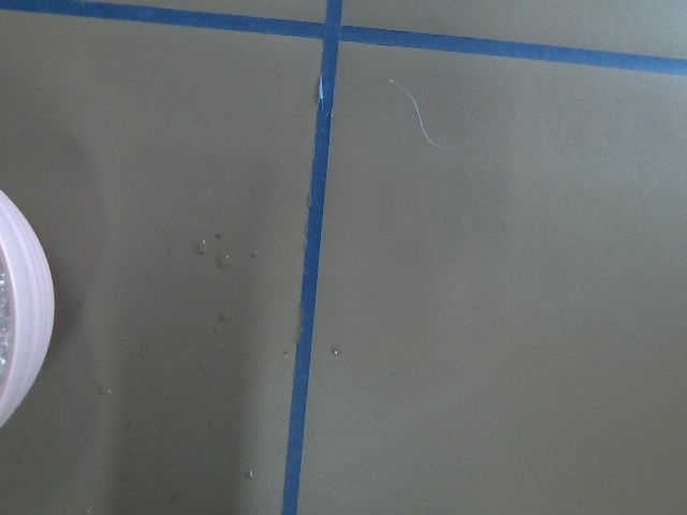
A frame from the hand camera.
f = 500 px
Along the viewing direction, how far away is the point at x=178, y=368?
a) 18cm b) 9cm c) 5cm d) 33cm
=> d
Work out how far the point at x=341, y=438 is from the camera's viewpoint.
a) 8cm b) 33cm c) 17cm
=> b
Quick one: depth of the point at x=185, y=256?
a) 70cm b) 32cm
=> b
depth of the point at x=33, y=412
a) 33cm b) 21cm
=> a
